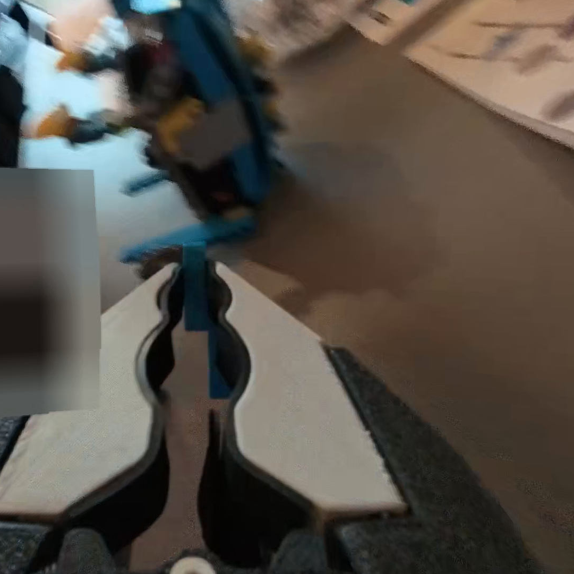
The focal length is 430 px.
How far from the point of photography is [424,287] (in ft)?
0.65

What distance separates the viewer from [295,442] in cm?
7.4

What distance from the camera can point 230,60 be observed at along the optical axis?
0.19 metres

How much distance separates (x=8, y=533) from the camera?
52 millimetres

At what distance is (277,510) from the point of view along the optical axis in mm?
67

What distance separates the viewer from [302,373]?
0.296ft

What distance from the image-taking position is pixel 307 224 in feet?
0.80

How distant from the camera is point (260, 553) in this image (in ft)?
0.55

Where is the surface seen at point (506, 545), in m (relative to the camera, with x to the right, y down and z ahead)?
(0.029, 0.036, 0.065)

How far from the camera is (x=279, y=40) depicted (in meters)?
0.29
